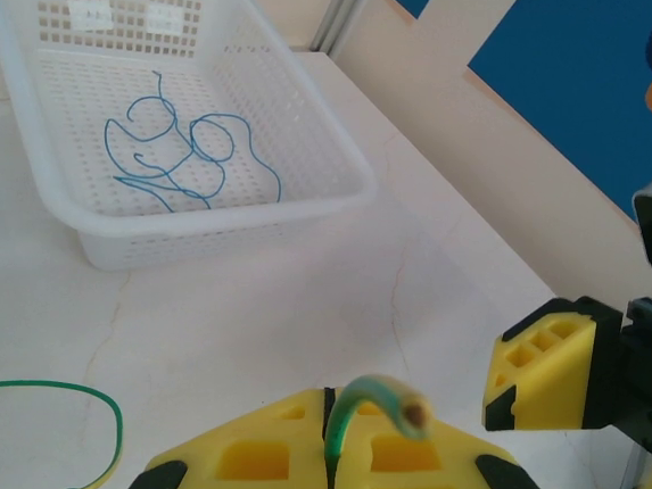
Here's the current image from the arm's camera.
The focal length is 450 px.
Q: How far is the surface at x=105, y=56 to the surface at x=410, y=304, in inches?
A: 16.9 inches or so.
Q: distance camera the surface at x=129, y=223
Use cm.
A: Roughly 25.8 centimeters from the viewpoint.
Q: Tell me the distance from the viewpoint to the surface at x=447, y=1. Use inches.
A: Maybe 25.6 inches.
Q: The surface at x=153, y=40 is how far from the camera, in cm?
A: 50.6 centimeters or so.
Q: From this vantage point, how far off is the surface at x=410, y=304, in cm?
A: It's about 47.8 centimeters away.
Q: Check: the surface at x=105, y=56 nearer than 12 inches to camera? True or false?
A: False.
